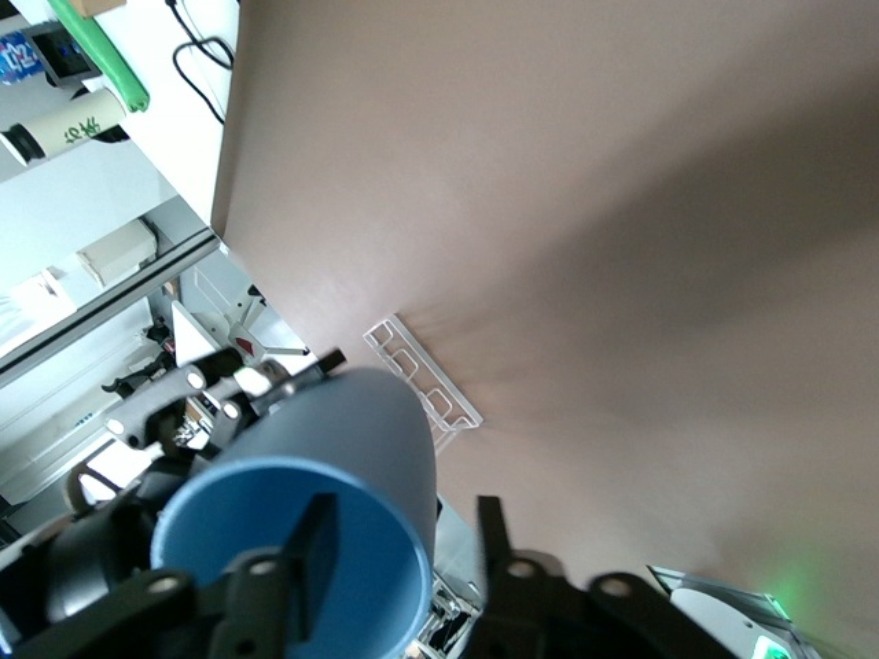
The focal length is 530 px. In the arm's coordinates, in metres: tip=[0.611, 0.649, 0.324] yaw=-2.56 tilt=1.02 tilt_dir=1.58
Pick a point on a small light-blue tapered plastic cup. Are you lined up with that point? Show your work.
Small light-blue tapered plastic cup: at (349, 438)
Going straight down, the gripper lands at: (430, 499)
Gap right in the image ≈ -0.026 m
Gap up in the image ≈ 0.021 m
Image right, in the arm's axes = (cos(yaw), sin(yaw)) = (cos(-2.56), sin(-2.56)) = (-0.836, -0.549)
Image up, in the arm's axes = (-sin(yaw), cos(yaw)) = (0.549, -0.836)
Move = gap right · image right + gap up · image up = -0.026 · (-0.836, -0.549) + 0.021 · (0.549, -0.836) = (0.033, -0.003) m
New position = tip + move = (0.611, 0.649) + (0.033, -0.003) = (0.644, 0.646) m
Length of the move = √(0.033² + (-0.003)²) = 0.033 m
Lined up (within 0.02 m)? 0.033 ≥ 0.02, so no
